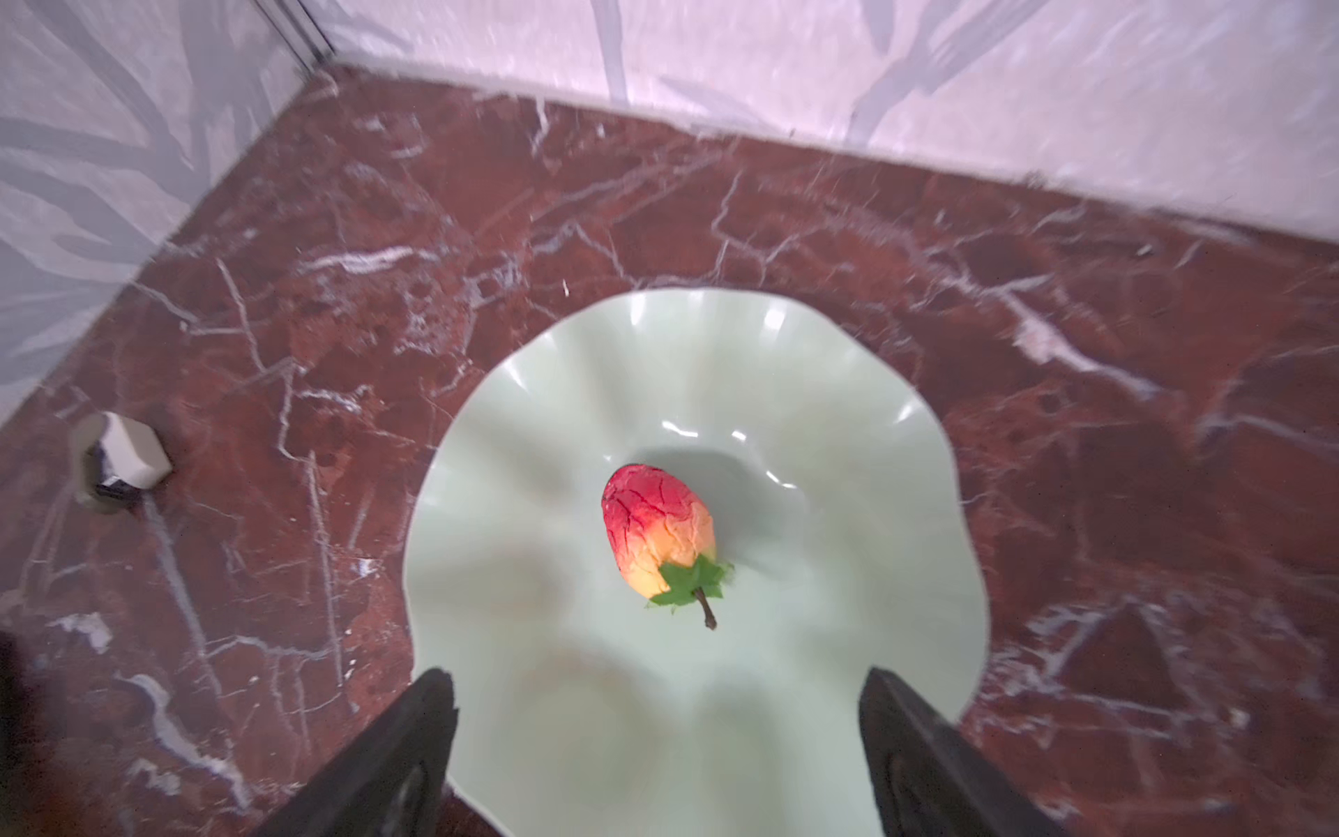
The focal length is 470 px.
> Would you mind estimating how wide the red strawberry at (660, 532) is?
About 0.044 metres
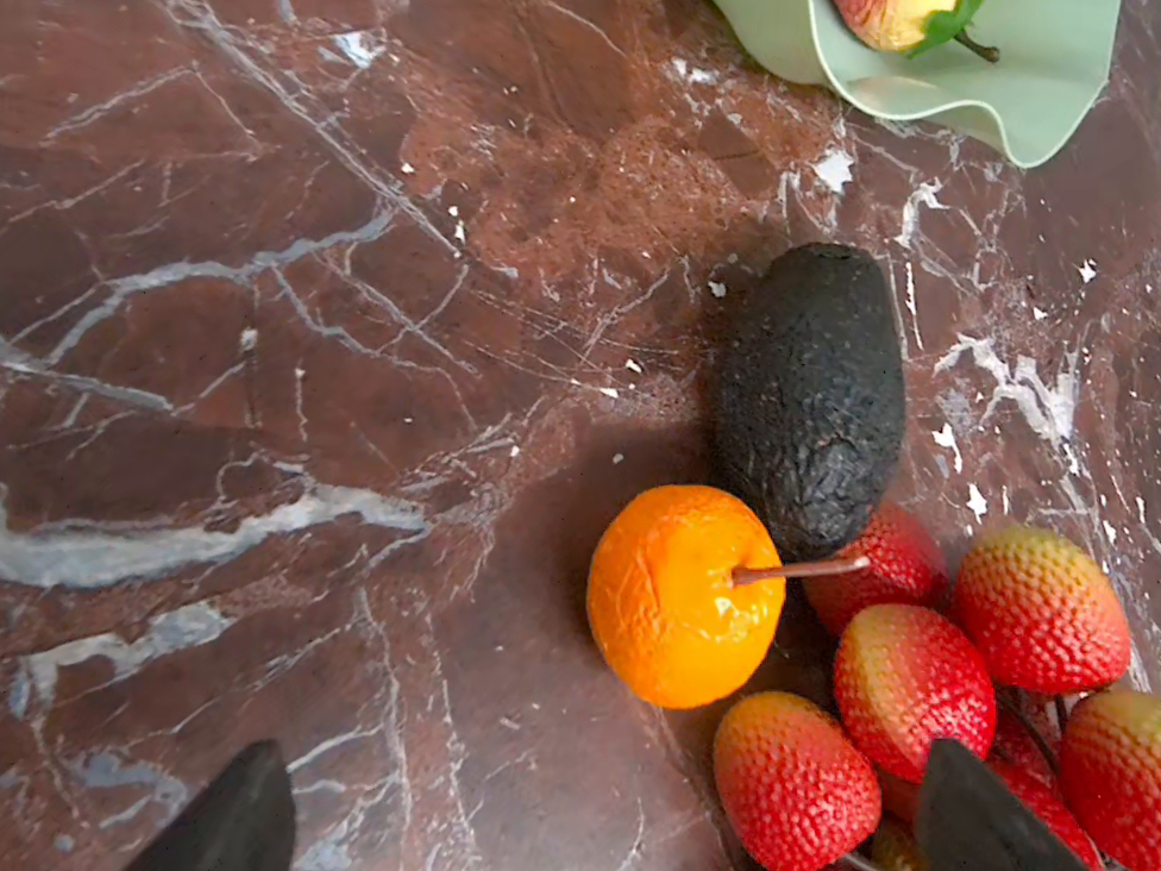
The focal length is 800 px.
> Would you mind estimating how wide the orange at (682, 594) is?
About 0.047 metres
